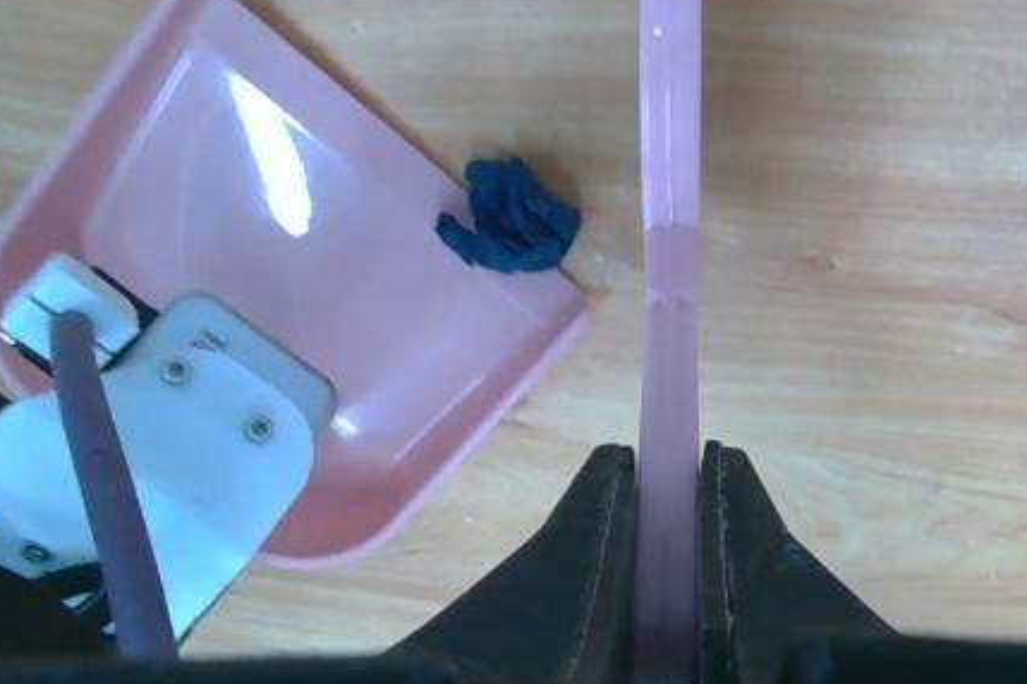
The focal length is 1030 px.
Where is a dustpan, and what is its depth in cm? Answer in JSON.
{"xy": [231, 187], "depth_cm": 31.4}
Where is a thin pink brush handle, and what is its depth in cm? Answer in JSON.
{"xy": [676, 493], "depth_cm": 11.9}
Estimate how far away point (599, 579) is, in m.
0.094
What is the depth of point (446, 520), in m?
0.351
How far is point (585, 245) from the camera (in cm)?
30.3
